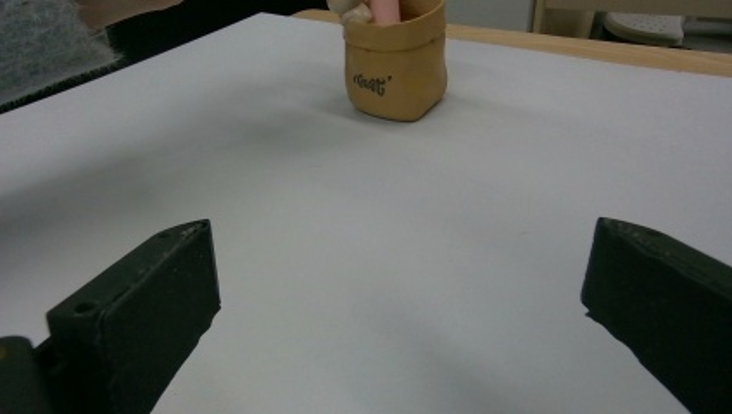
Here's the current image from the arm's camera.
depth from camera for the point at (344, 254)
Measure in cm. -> 20.7 centimeters
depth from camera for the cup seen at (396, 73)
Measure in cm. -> 27.5 centimeters
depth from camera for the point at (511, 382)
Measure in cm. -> 14.4 centimeters
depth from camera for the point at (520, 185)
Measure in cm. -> 22.5 centimeters
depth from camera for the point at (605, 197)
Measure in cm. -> 20.6 centimeters
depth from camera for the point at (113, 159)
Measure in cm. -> 33.7 centimeters
